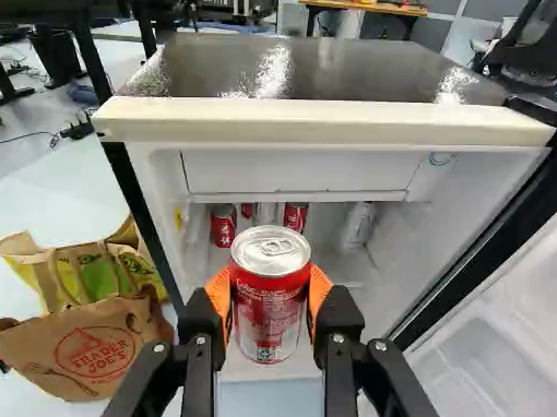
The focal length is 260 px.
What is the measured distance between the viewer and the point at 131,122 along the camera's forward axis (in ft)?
0.734

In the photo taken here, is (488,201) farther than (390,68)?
No

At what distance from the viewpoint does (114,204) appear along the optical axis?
1299 mm

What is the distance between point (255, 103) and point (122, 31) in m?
5.685

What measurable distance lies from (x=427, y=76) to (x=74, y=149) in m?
2.027

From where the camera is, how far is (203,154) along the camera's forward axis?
266 millimetres

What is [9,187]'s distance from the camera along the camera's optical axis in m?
1.358

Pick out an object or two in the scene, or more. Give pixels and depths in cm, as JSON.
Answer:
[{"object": "open fridge", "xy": [323, 120], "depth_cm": 24.2}]

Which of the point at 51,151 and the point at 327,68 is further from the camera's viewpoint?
the point at 51,151

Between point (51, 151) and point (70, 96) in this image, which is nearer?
point (51, 151)

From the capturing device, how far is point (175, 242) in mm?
332

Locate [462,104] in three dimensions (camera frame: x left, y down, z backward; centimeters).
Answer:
(-19.8, -11.1, -29.9)

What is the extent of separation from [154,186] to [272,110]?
0.458ft

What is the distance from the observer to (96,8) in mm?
1618

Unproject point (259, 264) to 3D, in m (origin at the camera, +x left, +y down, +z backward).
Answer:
(0.012, 0.034, -0.156)

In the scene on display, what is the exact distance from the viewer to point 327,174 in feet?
0.974

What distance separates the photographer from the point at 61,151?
1663mm

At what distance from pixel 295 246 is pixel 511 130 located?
25.1 cm
